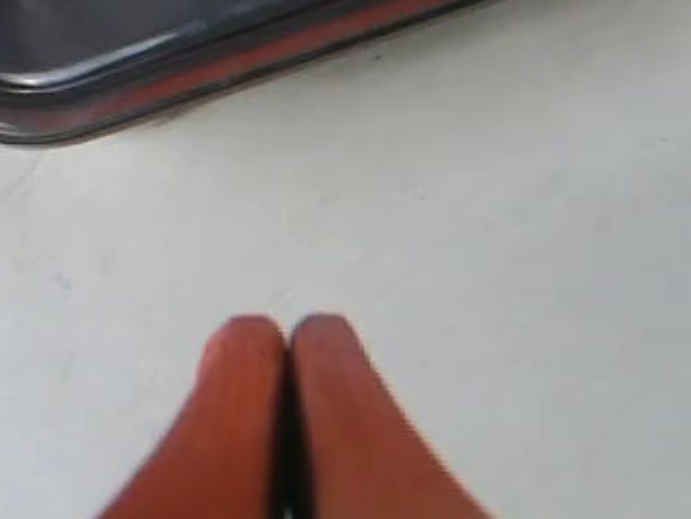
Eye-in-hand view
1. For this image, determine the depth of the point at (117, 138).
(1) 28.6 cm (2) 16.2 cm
(1) 28.6 cm
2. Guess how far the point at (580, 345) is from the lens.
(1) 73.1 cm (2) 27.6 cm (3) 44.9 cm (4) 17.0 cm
(2) 27.6 cm
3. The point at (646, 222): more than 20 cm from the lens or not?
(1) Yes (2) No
(1) Yes
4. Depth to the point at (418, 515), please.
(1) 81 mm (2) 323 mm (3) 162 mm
(1) 81 mm
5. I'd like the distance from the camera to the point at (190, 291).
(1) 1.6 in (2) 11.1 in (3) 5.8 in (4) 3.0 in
(2) 11.1 in
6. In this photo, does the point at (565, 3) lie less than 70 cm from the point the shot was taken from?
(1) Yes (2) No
(1) Yes
